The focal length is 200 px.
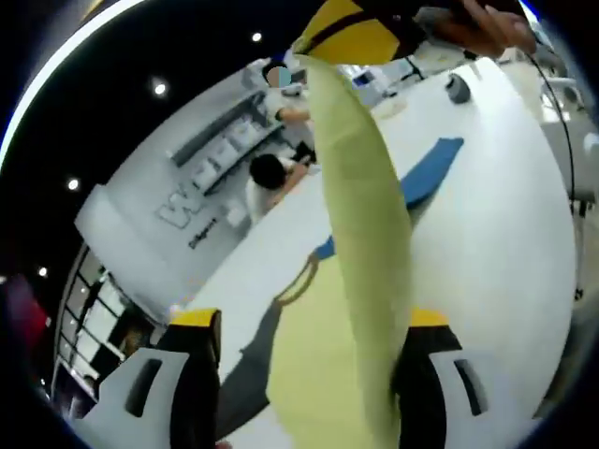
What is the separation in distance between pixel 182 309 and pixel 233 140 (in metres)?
1.99

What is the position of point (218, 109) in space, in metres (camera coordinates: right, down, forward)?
(-1.356, -1.825, 2.553)

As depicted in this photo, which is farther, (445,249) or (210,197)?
(210,197)

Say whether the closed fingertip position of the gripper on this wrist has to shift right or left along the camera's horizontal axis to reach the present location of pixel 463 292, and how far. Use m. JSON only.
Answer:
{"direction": "right", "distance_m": 0.179}

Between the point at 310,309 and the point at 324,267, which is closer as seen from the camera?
the point at 310,309

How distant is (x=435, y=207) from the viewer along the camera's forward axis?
0.929 feet

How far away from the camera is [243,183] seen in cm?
274.2

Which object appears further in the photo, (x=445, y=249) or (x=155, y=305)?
(x=155, y=305)

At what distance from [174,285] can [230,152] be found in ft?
6.00

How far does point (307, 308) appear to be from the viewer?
330mm

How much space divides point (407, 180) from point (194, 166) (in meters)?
2.79

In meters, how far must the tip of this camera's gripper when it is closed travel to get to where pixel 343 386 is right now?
0.15

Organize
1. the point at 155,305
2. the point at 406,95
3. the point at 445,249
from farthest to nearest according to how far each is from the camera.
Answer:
the point at 155,305
the point at 406,95
the point at 445,249

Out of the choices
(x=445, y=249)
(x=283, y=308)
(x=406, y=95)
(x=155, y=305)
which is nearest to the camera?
(x=445, y=249)

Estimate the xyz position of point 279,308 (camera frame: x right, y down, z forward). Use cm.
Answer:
(-5.1, 17.0, 38.3)

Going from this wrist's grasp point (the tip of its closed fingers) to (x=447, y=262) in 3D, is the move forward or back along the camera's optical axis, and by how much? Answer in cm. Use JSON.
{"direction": "forward", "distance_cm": 7.8}

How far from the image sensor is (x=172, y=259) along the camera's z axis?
2.27 metres

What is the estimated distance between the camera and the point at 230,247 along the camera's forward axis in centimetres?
268.5

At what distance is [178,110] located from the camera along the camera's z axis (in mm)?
2237

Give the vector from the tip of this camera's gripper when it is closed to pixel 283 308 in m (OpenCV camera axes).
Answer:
(-0.040, 0.116, 0.250)

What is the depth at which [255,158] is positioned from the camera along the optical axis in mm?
1190

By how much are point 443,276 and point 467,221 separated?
9.4cm

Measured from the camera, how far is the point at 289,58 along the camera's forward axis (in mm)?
3047

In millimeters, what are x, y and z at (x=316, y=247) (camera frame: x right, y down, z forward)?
(30, 52, 475)

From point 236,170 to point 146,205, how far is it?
142.7 cm

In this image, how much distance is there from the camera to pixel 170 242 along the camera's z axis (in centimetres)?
227.9

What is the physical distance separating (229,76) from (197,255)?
3.05m
